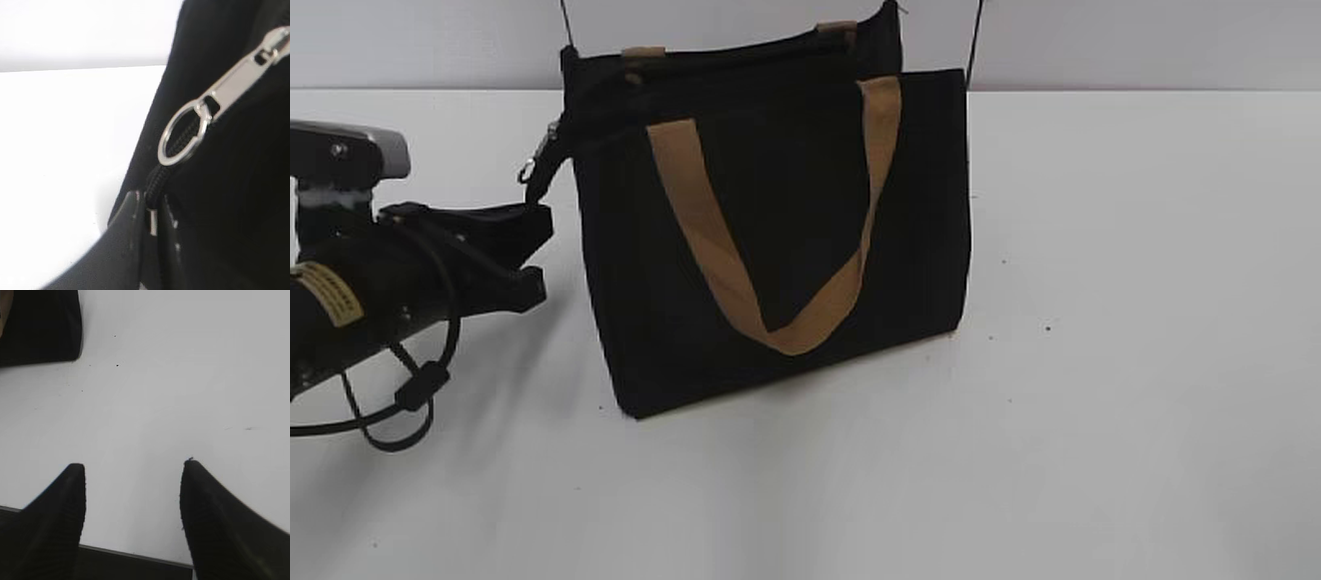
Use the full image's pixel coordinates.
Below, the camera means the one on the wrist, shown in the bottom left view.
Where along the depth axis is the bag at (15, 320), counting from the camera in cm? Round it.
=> I'd say 38 centimetres.
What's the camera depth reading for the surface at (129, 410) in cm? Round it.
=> About 39 centimetres.
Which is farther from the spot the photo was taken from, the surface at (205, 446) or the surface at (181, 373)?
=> I'd go with the surface at (181, 373).
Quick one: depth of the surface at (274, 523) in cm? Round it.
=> Depth: 31 centimetres.
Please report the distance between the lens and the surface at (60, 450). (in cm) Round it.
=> 35 centimetres, roughly.
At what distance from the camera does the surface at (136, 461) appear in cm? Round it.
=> The depth is 35 centimetres.
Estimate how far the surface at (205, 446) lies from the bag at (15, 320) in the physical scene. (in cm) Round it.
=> roughly 29 centimetres
